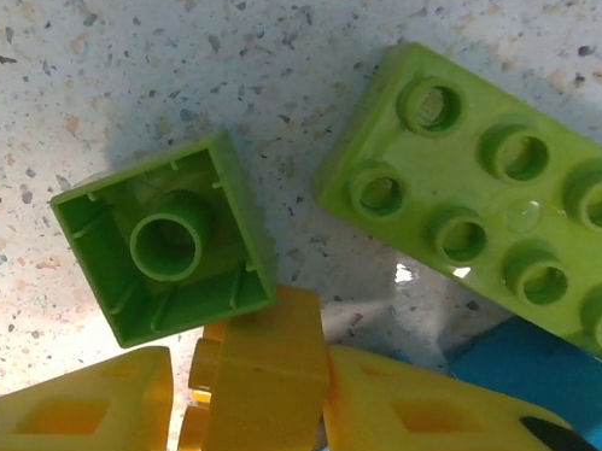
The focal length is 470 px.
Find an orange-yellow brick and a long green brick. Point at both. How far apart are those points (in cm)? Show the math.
Orange-yellow brick: pixel (262, 382), depth ≈ 8.0 cm
Long green brick: pixel (484, 214), depth ≈ 8.0 cm
Difference in the image plane ≈ 4.8 cm
Depth difference = 8.0 - 8.0 = 0.0 cm
Distance = √(difference in the image plane² + depth difference²) = √(4.8² + 0.0²) = 4.8 cm
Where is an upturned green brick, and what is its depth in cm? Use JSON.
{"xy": [168, 240], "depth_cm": 9.8}
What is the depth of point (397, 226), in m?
0.082
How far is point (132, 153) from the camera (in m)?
0.104
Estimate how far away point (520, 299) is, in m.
0.080
